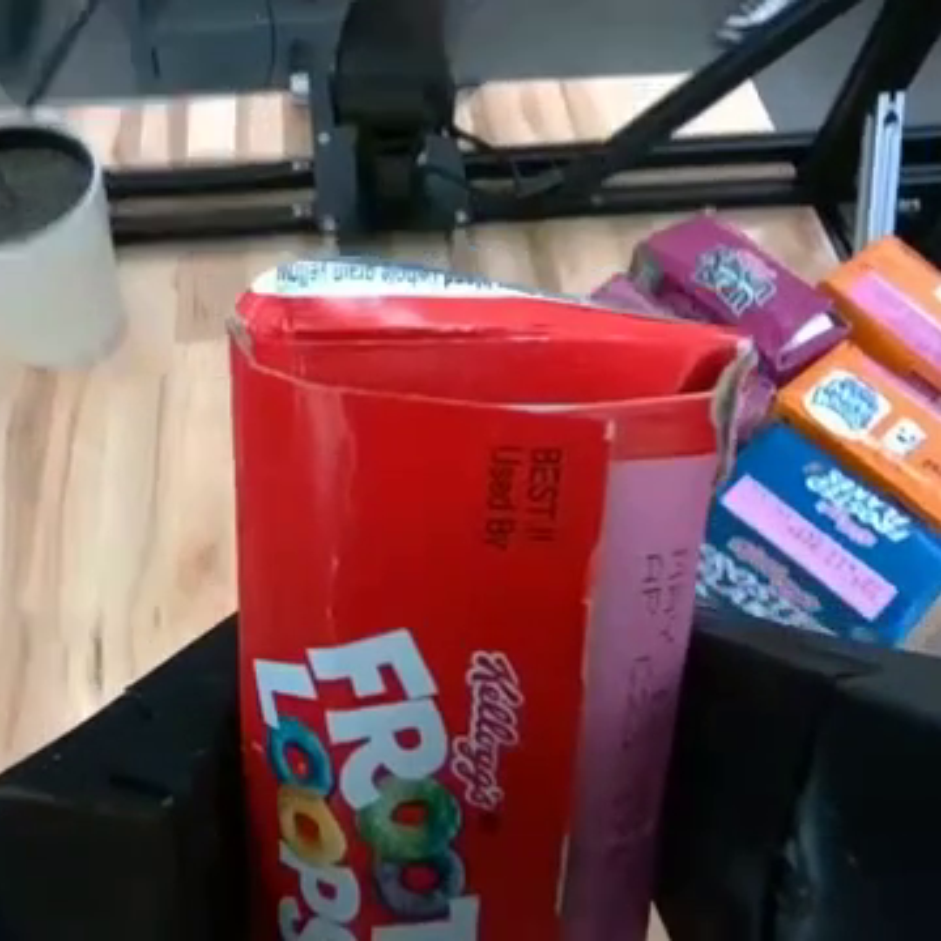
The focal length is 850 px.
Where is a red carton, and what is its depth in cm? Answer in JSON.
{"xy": [482, 422], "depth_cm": 6.4}
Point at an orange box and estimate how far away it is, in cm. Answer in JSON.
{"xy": [848, 403], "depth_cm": 29.3}
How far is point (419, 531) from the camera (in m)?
0.07
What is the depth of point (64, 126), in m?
0.59
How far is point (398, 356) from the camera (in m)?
0.07
